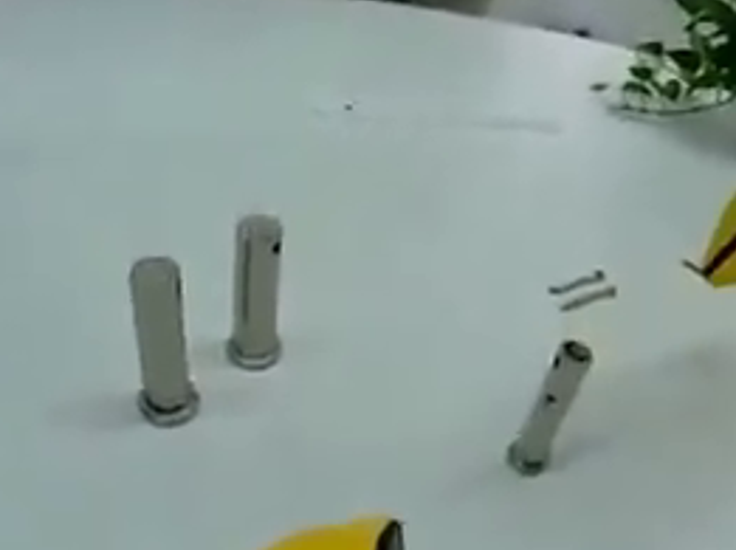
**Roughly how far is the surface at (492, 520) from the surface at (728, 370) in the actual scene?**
Approx. 200 mm

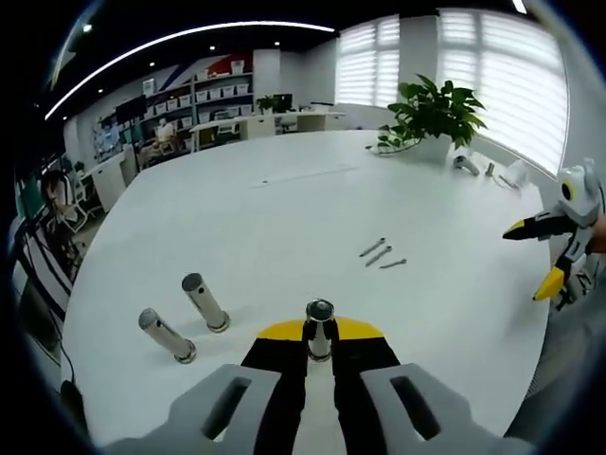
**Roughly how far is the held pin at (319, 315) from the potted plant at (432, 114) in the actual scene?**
Approx. 783 mm

